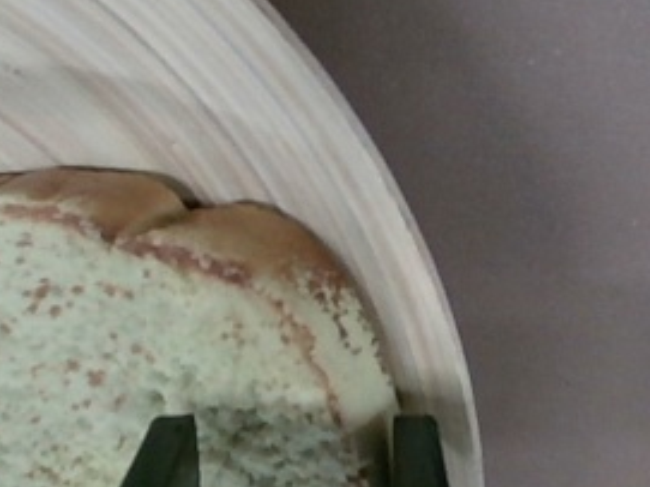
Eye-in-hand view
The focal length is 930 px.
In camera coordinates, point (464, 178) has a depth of 188 millimetres.
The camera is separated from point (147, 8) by 146 millimetres.
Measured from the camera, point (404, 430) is 154 millimetres away.
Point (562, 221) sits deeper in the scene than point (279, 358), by 44 millimetres.
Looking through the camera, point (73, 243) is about 144 millimetres away.
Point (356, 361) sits 150 millimetres from the camera.
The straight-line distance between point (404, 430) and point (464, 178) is 57 millimetres.
